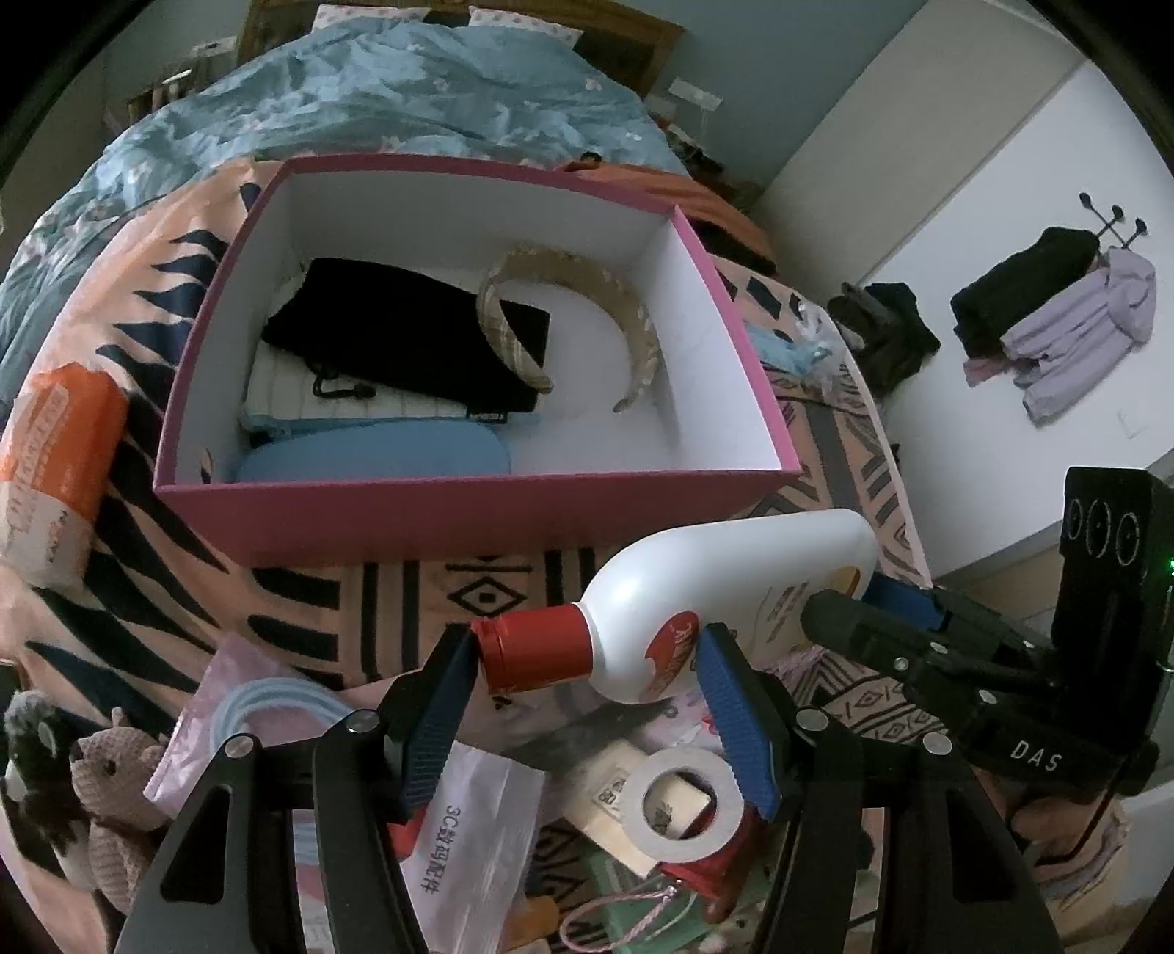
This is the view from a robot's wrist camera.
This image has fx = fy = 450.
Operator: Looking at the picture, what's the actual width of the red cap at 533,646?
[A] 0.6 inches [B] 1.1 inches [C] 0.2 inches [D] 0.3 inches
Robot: B
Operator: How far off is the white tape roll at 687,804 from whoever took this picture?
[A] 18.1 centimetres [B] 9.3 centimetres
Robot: A
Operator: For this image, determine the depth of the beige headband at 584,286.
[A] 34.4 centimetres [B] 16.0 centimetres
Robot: A
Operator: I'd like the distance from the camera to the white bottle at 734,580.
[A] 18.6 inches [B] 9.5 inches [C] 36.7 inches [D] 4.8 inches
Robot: D
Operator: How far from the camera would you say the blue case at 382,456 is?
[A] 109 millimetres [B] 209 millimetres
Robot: B
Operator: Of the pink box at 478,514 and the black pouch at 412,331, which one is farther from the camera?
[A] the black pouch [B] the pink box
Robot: A
